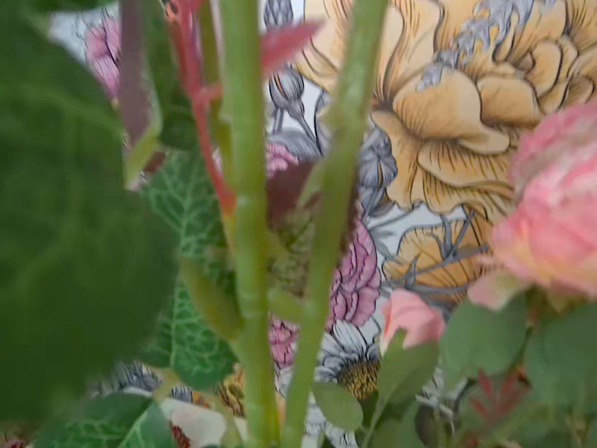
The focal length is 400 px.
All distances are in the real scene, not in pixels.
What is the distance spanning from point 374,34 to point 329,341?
617 mm

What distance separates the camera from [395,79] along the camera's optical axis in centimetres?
49.1

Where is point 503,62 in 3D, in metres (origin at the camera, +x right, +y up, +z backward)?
(0.205, 0.151, -0.442)

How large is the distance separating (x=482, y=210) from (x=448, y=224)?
0.131 feet

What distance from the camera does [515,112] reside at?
0.45m

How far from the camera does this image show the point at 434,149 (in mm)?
494

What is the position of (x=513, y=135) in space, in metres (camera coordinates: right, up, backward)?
(0.225, 0.085, -0.457)

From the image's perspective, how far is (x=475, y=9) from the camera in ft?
1.44

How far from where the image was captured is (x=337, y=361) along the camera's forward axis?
0.65m

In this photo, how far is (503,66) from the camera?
17.42 inches

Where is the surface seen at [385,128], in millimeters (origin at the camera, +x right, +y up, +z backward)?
(102, 105, -511)

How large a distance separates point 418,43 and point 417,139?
0.10 metres

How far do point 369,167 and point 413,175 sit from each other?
55mm

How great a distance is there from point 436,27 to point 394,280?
287 mm

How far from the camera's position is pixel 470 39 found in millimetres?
449

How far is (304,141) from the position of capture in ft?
1.80

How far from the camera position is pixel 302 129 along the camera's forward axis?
54.8 cm
